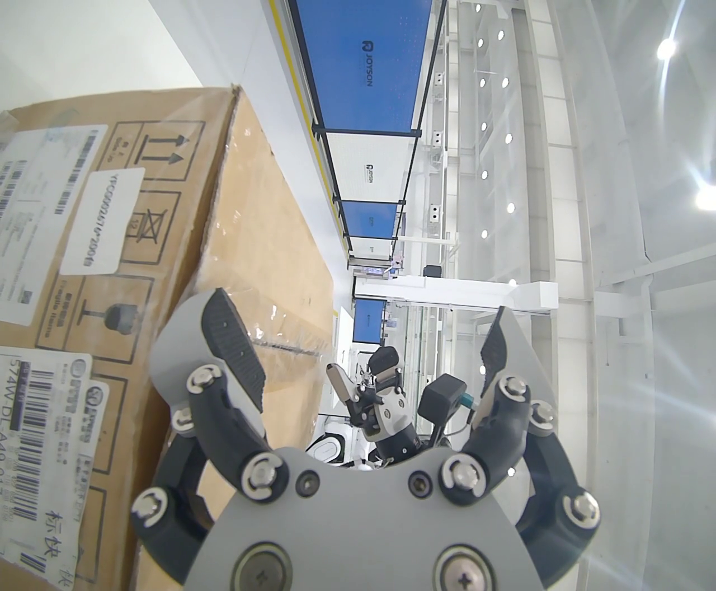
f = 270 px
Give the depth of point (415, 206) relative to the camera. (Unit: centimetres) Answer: 633.1cm
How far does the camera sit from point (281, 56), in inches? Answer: 73.4in
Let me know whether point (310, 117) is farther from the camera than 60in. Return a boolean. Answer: true
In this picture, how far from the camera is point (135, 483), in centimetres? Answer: 8.5cm
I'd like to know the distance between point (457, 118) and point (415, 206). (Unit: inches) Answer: 95.4in
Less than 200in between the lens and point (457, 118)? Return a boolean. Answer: false
